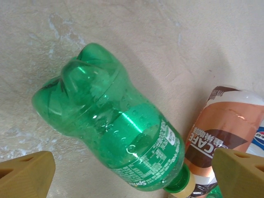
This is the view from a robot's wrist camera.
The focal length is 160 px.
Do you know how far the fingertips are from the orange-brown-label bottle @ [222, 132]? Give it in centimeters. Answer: Estimated at 11.3 centimeters.
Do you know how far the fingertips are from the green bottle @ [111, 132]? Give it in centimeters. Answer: Estimated at 1.8 centimeters.
